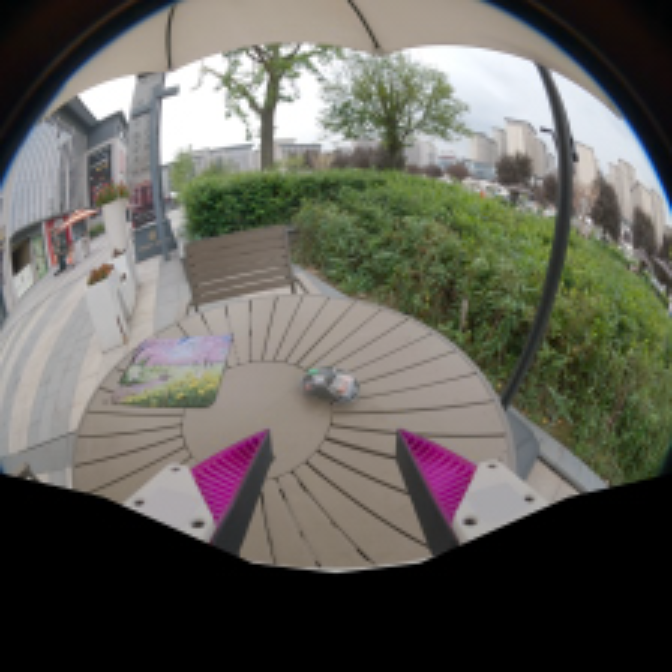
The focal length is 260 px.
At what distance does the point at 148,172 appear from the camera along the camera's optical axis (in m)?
3.379

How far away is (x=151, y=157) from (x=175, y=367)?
16.151 feet

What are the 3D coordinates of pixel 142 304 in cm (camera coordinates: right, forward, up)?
(-230.1, 246.8, 36.2)

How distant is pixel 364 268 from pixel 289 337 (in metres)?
2.071

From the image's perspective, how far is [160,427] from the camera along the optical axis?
35.1 centimetres

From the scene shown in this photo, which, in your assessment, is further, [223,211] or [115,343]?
[223,211]

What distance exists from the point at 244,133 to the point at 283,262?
519.3cm

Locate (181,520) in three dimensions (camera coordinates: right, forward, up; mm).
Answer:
(-53, 59, -63)

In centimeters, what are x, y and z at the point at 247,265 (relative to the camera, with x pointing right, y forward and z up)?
(-40.9, 113.5, 32.0)

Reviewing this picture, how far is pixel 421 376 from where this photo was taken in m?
0.463

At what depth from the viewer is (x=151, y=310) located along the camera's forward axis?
7.589ft

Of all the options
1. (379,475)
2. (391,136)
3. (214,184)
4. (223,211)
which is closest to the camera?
(379,475)

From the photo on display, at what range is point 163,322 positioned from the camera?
209.9 centimetres

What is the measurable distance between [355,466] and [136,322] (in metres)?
2.793

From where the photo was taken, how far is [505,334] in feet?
4.503

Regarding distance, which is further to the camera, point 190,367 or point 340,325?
point 340,325

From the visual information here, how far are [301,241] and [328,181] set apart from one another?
4.440 feet

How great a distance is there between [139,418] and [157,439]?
0.242ft

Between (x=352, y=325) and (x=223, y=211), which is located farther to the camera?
(x=223, y=211)

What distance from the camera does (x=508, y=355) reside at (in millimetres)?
1427

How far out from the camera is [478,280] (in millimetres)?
1547

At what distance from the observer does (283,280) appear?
122.3cm

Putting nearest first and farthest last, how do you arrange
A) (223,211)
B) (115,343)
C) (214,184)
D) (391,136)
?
(115,343) < (214,184) < (223,211) < (391,136)
